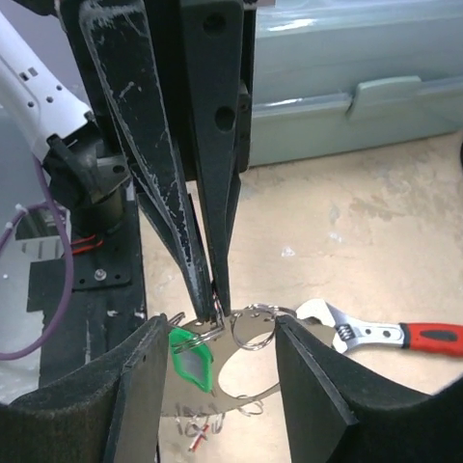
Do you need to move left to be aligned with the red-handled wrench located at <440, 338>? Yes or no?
No.
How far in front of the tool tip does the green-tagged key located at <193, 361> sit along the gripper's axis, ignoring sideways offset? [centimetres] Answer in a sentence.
In the gripper's forward direction, the gap from the tips to the green-tagged key located at <193, 361> measures 1.1 cm.
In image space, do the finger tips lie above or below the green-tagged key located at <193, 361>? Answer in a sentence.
The finger tips appear above the green-tagged key located at <193, 361> in the image.
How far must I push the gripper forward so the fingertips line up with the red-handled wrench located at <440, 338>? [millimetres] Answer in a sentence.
Counting only the direction the gripper points, the red-handled wrench located at <440, 338> is ahead of the jaw tips by 147 mm.
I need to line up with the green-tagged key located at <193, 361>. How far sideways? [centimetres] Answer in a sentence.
The left/right gap between the gripper fingers and the green-tagged key located at <193, 361> measures 1.4 cm to the left.
